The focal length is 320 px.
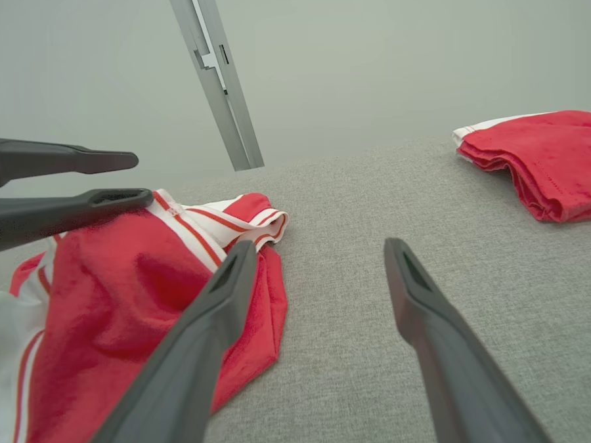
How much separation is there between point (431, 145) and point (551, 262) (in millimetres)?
225

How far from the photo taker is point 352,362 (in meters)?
0.18

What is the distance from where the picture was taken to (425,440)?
148 millimetres

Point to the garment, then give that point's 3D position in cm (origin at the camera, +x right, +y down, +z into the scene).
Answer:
(117, 283), at (-8.2, 2.9, 15.3)

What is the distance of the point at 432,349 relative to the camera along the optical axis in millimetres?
72

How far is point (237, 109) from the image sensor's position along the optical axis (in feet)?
2.31

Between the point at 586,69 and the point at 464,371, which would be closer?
the point at 464,371

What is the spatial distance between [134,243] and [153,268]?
1.6 cm

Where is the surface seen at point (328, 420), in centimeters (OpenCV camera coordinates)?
(1.7, 10.2, 16.4)

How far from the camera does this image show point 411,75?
657mm

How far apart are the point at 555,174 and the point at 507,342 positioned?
0.477 feet

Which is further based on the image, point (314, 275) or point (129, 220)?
point (314, 275)

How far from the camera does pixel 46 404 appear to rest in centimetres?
15.2

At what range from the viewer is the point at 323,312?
8.45 inches

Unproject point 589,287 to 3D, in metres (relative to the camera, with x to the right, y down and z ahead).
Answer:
(0.180, 0.041, 0.187)

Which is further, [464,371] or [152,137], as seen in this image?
[152,137]

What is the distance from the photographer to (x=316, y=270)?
0.25 meters

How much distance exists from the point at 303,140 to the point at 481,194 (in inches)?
19.99
